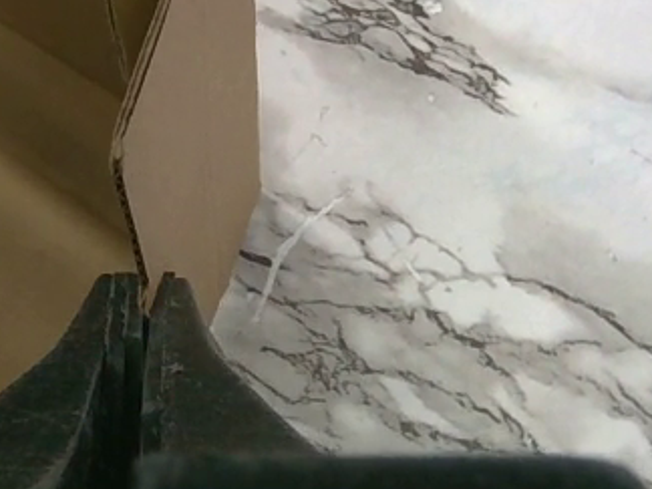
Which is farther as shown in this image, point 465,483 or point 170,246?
point 170,246

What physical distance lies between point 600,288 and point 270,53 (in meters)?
0.105

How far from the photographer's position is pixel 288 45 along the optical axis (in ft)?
0.809

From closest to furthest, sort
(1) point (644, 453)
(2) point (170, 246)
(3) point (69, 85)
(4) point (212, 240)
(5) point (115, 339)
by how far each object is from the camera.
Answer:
(5) point (115, 339) < (2) point (170, 246) < (4) point (212, 240) < (1) point (644, 453) < (3) point (69, 85)

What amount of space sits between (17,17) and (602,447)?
0.604 ft

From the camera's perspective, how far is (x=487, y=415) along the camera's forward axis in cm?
21.6

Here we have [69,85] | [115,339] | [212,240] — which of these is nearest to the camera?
[115,339]

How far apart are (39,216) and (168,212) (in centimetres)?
8.6

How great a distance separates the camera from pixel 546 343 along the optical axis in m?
0.222

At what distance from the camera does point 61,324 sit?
0.214 m

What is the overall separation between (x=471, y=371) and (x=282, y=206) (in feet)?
0.202

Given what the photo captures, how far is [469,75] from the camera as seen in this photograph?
0.806ft

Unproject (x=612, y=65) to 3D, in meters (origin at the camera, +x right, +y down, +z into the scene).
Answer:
(0.076, -0.049, 0.249)

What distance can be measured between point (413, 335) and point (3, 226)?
0.108 m

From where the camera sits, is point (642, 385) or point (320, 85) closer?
point (642, 385)

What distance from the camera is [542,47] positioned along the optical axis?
0.819ft

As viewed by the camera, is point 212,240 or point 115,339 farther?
point 212,240

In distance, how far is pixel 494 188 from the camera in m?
0.235

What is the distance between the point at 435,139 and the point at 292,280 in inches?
2.15

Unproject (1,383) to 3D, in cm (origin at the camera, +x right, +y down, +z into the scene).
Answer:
(-8.0, 3.4, 20.7)

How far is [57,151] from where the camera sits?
229mm

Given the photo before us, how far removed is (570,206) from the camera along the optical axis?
0.769 feet

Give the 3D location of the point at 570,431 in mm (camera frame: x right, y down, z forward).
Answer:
(55, 43, 216)
